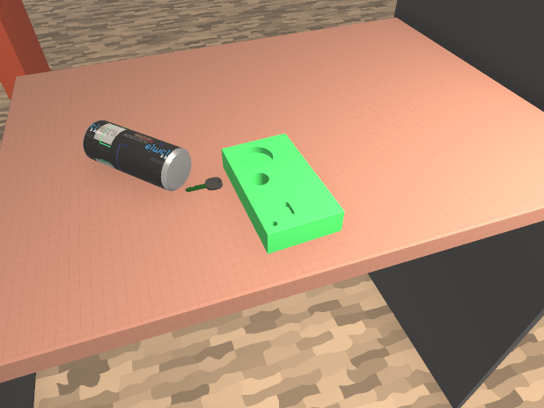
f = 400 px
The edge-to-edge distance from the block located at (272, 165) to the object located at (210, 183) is 10 millimeters.
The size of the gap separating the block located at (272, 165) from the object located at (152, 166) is 39 millimeters.
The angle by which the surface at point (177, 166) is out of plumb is 0 degrees.
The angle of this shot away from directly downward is 46 degrees.
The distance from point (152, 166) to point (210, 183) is 73 millimeters.
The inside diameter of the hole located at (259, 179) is 22 millimeters.
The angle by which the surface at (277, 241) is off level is 90 degrees.
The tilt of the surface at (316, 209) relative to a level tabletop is 0 degrees.
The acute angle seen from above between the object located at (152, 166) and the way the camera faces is 61 degrees.
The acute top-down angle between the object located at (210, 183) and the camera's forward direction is 71 degrees.
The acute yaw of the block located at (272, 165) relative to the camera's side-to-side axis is 68 degrees.
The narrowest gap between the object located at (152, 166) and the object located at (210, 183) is 6 millimeters.
